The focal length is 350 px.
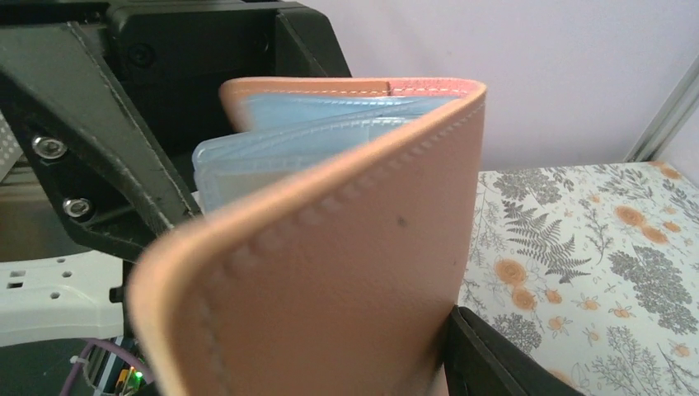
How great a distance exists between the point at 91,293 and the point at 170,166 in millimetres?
260

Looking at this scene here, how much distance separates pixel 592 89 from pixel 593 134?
0.102 meters

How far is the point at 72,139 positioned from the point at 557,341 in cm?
47.7

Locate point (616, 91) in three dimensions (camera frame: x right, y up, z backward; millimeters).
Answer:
(434, 178, -571)

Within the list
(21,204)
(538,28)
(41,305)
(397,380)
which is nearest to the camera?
(397,380)

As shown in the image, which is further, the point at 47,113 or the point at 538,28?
the point at 538,28

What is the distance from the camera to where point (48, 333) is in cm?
27.0

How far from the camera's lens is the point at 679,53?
534 mm

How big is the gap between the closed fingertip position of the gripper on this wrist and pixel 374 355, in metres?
0.032

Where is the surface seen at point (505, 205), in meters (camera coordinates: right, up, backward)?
(0.244, -0.006, -0.556)

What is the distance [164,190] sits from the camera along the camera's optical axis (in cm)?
7.6

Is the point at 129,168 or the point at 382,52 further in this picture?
the point at 382,52

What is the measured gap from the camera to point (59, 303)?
10.25 inches

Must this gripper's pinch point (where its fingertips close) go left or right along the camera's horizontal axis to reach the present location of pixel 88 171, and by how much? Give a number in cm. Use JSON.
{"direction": "left", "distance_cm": 8.0}

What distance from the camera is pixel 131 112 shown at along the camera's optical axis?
3.26 inches

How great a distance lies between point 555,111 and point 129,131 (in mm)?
655

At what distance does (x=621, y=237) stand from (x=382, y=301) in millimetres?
595

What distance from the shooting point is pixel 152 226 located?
75 mm

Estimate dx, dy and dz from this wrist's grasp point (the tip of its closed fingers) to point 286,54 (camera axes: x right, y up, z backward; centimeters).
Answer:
(-2.6, 8.7, -3.4)

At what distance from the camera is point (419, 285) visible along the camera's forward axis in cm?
7.1

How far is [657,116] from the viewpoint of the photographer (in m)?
0.612

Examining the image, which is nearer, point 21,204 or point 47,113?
point 47,113

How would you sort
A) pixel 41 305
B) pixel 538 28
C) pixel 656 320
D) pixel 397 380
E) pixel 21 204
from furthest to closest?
pixel 21 204, pixel 538 28, pixel 656 320, pixel 41 305, pixel 397 380

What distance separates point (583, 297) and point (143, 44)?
20.44 inches

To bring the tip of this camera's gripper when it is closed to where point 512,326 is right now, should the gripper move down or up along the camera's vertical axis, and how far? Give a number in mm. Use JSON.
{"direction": "down", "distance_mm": 114}

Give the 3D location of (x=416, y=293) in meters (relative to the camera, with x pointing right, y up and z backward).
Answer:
(0.013, -0.018, -0.071)

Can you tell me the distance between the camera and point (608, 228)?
0.522 metres
